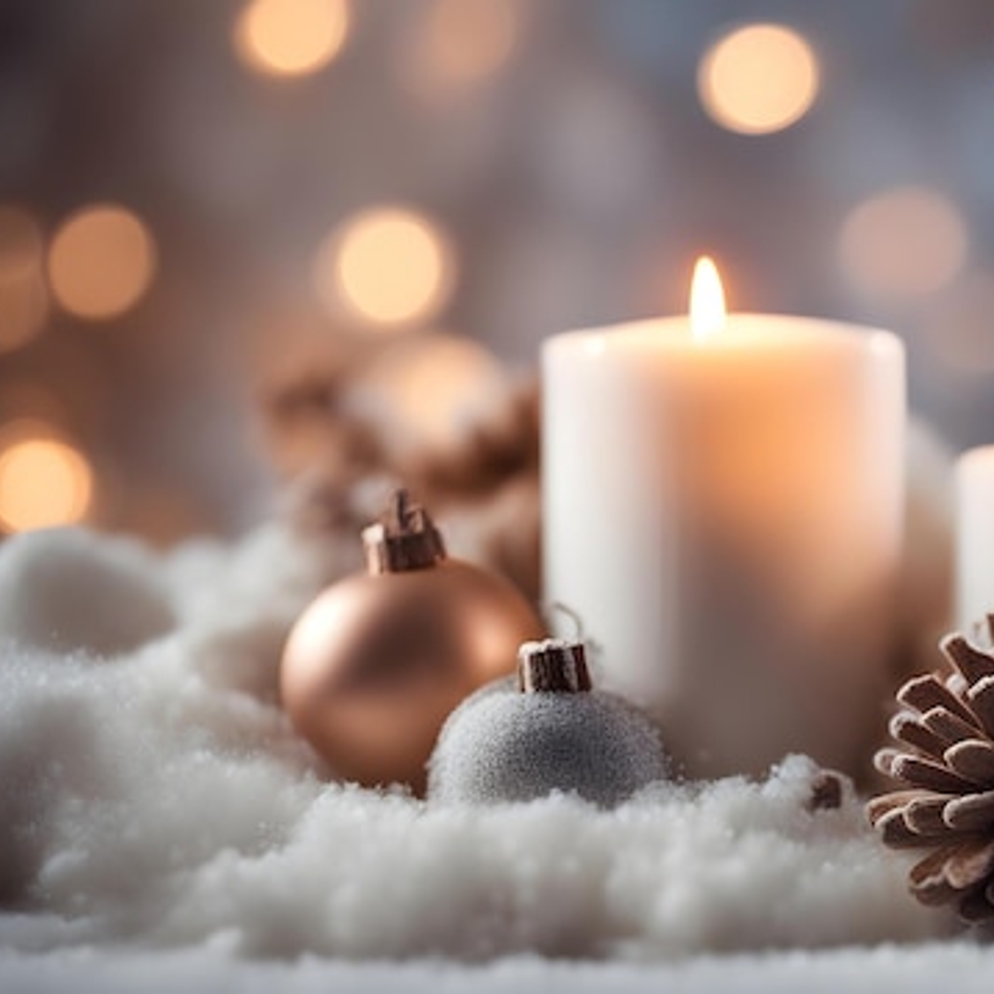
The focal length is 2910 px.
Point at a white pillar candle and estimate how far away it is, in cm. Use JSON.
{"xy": [731, 526], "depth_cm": 57.9}
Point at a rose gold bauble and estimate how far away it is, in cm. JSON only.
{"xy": [398, 651], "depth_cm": 57.2}
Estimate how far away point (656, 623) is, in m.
0.582
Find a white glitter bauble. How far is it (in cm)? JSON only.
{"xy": [545, 737], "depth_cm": 53.4}
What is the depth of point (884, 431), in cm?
60.0
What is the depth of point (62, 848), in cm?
50.3
